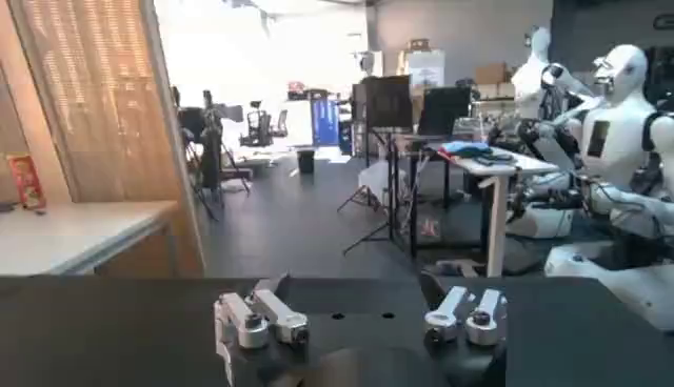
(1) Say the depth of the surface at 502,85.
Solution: 6.98 meters.
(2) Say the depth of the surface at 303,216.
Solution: 3.55 meters.
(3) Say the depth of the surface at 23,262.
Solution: 0.85 meters.
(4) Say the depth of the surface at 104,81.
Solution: 1.35 meters.
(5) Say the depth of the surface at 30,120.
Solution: 1.43 meters.
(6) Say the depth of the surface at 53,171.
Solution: 1.46 meters.
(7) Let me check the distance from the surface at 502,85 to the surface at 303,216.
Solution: 5.63 meters.
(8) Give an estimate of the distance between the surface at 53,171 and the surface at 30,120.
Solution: 0.23 meters.
